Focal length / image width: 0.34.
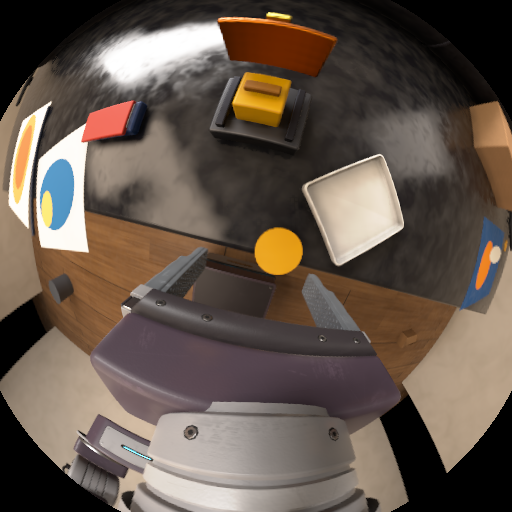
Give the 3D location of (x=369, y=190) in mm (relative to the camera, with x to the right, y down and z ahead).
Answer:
(165, -95, 203)

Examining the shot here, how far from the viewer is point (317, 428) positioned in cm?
2.3

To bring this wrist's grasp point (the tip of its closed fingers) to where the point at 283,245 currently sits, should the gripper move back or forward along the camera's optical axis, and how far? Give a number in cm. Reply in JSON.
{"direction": "forward", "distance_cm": 4.1}

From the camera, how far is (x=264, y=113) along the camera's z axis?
0.432ft

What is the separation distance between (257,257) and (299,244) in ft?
0.19

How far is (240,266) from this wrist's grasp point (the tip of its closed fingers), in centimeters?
71.5

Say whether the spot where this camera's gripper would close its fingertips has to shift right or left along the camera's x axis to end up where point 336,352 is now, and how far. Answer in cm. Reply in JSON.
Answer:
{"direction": "right", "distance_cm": 3.3}

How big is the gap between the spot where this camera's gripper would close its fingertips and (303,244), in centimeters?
8.7

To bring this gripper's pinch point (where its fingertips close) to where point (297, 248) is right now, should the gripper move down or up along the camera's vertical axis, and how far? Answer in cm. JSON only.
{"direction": "up", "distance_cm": 2.7}

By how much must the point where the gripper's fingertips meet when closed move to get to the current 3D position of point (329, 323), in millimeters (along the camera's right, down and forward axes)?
(53, 33, -71)

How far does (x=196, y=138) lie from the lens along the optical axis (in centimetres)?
19.0

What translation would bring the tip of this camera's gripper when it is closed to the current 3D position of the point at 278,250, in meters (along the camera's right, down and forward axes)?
(0.029, -0.024, 0.043)

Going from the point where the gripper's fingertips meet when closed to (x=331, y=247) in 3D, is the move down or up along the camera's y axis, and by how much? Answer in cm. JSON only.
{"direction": "up", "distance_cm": 2.8}

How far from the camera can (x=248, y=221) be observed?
0.740 ft

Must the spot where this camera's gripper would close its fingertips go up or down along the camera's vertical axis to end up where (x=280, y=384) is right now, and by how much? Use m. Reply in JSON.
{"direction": "down", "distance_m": 0.022}

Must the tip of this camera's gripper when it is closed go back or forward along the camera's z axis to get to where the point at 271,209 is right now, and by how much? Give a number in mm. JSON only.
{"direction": "forward", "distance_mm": 35}

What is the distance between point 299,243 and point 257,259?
6.0cm

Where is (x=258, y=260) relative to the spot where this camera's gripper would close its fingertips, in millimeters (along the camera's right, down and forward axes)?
(2, -11, 48)

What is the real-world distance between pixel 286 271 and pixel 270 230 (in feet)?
0.20

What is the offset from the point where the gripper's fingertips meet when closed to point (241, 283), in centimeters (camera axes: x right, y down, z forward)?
(-6.9, 11.2, 61.9)
